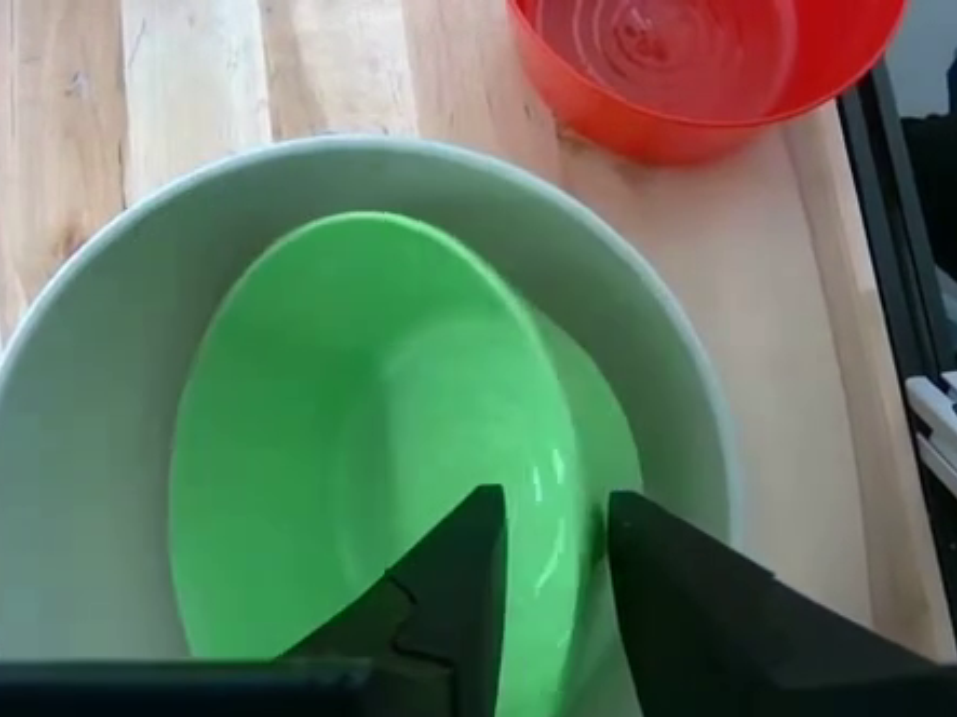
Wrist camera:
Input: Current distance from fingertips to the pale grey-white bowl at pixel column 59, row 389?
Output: Roughly 10.3 cm
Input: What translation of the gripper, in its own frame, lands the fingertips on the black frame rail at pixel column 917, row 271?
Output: 12.9 cm right, 1.6 cm up, 13.4 cm forward
